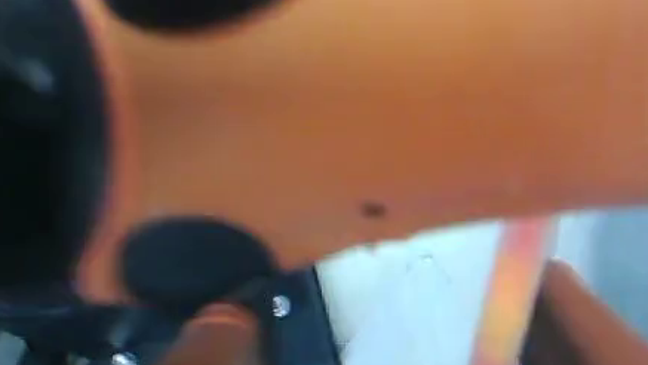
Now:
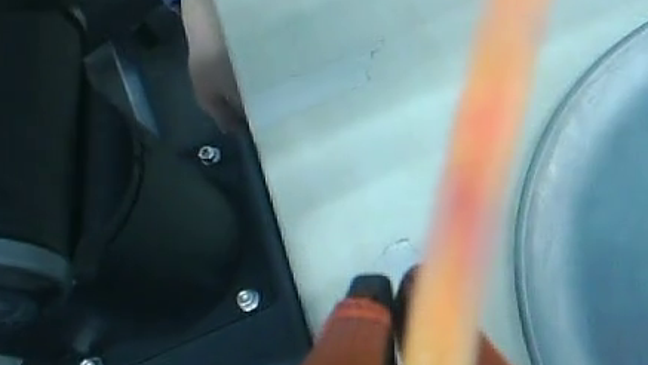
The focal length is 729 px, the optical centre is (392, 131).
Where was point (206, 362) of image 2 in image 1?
hidden
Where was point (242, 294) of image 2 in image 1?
[276, 300]
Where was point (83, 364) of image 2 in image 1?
[115, 357]
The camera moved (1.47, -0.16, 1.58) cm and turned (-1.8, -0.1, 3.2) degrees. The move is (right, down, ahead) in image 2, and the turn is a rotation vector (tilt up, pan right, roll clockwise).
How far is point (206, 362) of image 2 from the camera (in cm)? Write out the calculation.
Same point in image 1: hidden, so can't triangulate
Depth ≈ 29.8 cm
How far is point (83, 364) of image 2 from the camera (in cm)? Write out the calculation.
Same point in image 1: (115, 357)
Lens distortion: small
With the camera's turn undone = (115, 357) rotated by (1.8, 0.1, -3.2) degrees = (131, 347)
Shift in x = 131 − 83 = 48 px
Pixels from centre = 131 − 392 = -261 px
Depth = (focal length × move right − pixels from centre × move ahead) / shift = (729 × 1.47 − (-261) × 1.58) / 48 = (1071.63 − (-412.38)) / 48 = 1484.01 / 48 = 30.9 cm
